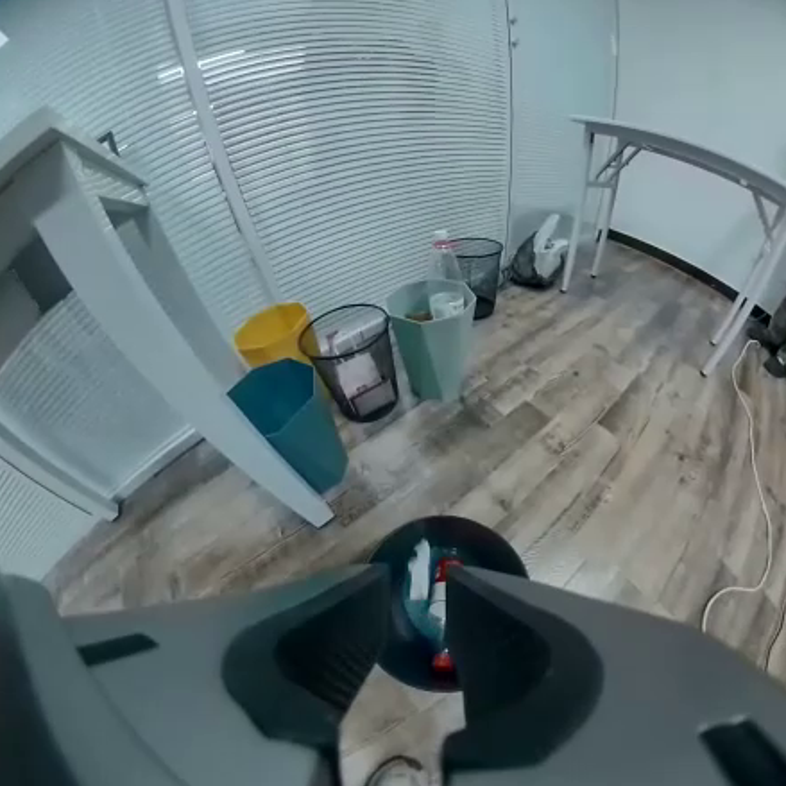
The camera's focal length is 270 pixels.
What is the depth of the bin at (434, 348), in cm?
65.2
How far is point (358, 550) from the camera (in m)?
0.56
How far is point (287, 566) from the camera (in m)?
0.55
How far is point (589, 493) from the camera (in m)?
0.58
